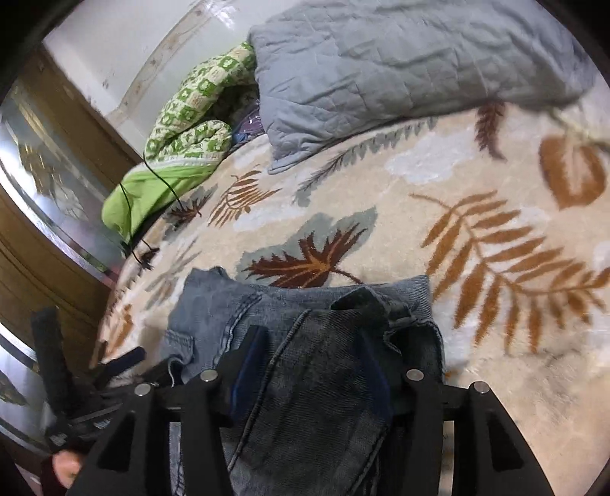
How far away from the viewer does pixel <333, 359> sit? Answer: Approximately 10.6 cm.
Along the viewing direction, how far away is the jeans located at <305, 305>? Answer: Roughly 12.7 cm.
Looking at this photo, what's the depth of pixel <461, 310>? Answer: 11.9 cm.
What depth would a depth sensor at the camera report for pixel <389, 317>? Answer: Maybe 11.1 cm.
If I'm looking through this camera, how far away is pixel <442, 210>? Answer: Around 16.7 cm.
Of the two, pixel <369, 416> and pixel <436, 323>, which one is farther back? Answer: Pixel <436, 323> is farther.
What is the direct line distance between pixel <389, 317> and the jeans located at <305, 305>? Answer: That's roughly 4.5 cm.
